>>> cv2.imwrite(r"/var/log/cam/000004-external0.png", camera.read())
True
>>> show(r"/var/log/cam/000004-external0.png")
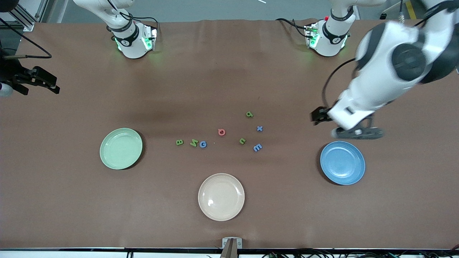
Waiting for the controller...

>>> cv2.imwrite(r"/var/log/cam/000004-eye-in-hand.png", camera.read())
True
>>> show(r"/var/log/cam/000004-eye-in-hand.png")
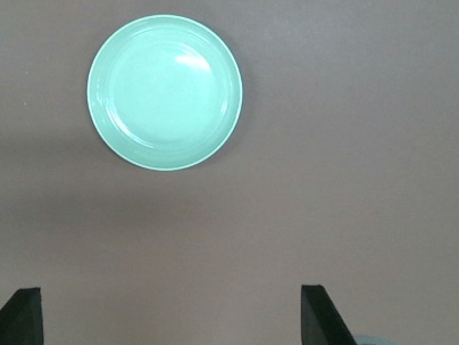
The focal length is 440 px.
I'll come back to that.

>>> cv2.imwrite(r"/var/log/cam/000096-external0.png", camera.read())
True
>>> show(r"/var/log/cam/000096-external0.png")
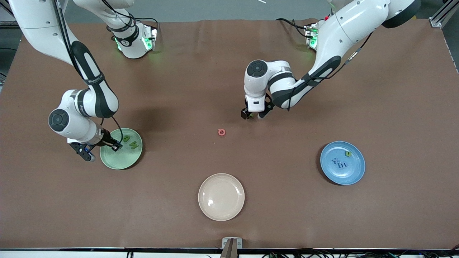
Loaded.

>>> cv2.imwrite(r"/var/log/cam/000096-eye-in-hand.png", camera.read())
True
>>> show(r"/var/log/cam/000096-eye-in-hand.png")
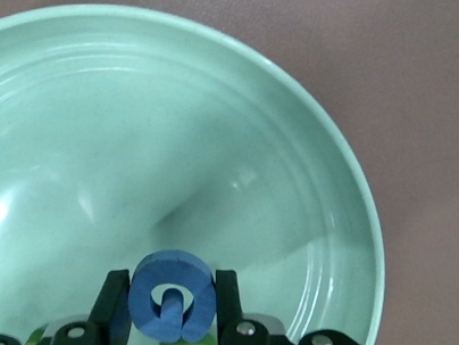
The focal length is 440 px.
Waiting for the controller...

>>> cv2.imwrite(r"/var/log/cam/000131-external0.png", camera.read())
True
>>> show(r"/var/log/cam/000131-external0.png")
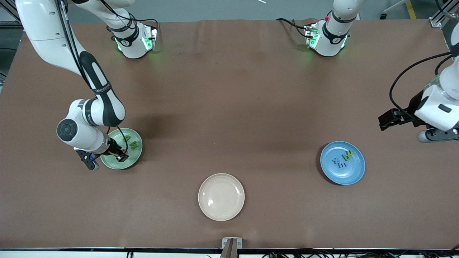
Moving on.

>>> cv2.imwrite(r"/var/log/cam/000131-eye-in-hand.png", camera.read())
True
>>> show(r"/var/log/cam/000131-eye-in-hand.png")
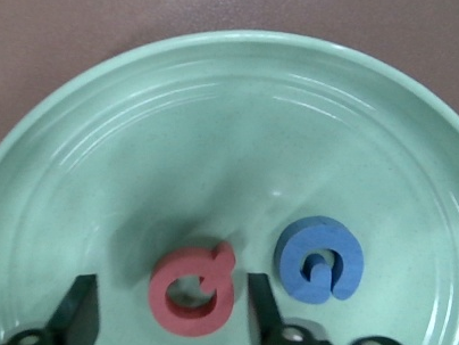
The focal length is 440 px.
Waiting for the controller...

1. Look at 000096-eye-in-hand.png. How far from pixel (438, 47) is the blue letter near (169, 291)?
0.134 meters
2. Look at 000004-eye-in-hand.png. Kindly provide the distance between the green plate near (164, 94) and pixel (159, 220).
0.174 meters
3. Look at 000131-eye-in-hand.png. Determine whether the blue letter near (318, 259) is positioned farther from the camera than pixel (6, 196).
Yes
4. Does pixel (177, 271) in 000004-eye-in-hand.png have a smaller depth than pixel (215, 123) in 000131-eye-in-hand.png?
No
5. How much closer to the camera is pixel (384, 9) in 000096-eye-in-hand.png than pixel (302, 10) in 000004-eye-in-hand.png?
0.400 meters
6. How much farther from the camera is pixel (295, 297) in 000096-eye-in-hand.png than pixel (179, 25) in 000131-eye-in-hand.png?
0.034 meters
